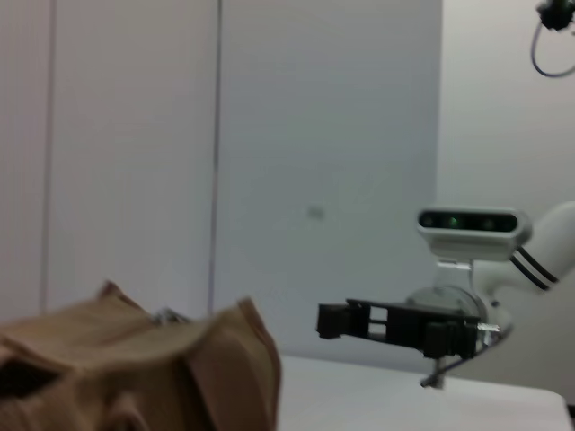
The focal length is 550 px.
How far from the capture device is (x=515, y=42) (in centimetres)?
168.5

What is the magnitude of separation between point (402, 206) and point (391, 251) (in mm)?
81

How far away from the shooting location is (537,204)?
170.2 centimetres

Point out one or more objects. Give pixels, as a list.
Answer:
- bag (136, 368)

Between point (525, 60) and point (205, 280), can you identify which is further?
point (525, 60)

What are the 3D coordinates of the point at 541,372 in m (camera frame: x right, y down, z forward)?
(0.797, 0.475, 1.698)

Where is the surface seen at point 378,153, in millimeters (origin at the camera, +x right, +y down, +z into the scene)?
(167, -112, 940)

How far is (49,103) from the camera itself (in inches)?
24.26

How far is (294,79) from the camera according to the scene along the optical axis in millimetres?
977

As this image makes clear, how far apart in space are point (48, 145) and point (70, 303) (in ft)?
0.659

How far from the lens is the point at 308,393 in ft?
2.736

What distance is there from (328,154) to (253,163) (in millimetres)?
140

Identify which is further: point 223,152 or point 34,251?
point 223,152

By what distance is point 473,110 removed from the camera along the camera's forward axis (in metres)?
1.734

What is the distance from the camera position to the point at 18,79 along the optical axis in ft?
1.896

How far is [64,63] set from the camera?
0.636m

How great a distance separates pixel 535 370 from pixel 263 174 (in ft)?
3.959

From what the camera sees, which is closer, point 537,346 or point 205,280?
point 205,280
